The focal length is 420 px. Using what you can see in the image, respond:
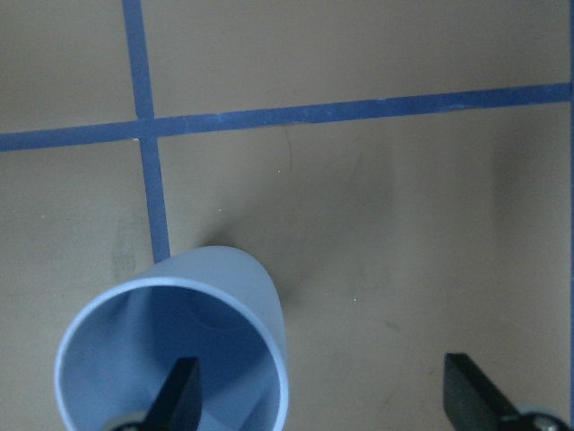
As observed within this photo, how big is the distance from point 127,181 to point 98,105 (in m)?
0.044

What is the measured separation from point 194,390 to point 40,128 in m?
0.177

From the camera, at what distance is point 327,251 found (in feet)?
0.773

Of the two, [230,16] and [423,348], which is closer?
[230,16]

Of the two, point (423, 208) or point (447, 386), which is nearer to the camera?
point (447, 386)

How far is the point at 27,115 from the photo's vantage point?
0.230 m

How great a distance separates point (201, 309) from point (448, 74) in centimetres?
18.7

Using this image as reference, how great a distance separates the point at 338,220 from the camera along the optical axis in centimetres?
23.3

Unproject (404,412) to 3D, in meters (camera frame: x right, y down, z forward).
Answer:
(0.069, 0.117, 0.248)

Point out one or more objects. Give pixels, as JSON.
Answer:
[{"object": "outer cup", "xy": [261, 296]}]

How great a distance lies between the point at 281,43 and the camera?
0.220m

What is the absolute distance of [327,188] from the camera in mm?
231

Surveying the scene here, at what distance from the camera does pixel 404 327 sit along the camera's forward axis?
241 mm

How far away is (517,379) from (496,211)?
10.1 centimetres

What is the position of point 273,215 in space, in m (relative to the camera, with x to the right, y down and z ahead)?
(-0.009, 0.000, 0.233)

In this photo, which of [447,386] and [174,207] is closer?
[447,386]

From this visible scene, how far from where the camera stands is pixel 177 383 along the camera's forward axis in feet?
0.414

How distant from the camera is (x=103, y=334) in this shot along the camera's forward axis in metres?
0.163
